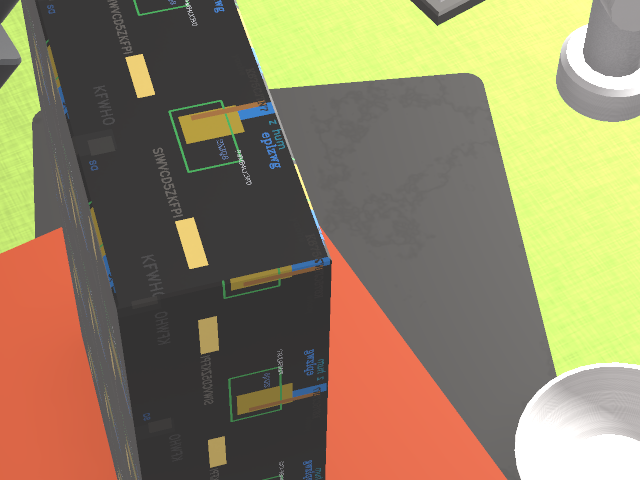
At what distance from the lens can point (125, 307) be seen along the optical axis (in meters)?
0.419

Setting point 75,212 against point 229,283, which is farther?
point 75,212

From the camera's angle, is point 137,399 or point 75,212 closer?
point 137,399

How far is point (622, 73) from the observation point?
1.207 metres

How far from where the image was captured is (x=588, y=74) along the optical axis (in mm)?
1211

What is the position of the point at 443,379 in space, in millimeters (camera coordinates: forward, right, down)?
(1090, 81, 92)

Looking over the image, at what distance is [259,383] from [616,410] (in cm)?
63.4

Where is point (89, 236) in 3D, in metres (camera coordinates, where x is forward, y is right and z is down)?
(0.475, -0.066, -0.001)

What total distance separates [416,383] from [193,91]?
1.017 ft

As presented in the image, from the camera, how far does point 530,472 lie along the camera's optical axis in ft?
3.350

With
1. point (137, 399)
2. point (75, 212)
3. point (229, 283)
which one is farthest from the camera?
point (75, 212)

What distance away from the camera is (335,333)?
0.759m

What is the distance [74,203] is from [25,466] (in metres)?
0.225

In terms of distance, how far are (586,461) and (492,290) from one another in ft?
0.474

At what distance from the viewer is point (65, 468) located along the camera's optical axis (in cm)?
71.5

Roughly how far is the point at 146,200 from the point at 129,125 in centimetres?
2.7

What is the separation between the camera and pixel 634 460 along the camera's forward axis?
3.447 ft

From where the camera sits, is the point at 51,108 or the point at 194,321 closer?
the point at 194,321

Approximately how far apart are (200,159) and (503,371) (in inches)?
26.54

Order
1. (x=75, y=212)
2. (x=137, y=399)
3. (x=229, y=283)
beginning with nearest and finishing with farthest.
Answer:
(x=229, y=283), (x=137, y=399), (x=75, y=212)

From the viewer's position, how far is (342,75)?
4.117ft

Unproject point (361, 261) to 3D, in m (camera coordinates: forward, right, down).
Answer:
(1.148, 0.029, 0.015)

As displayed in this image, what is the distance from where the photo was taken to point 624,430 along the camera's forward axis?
1.061 m
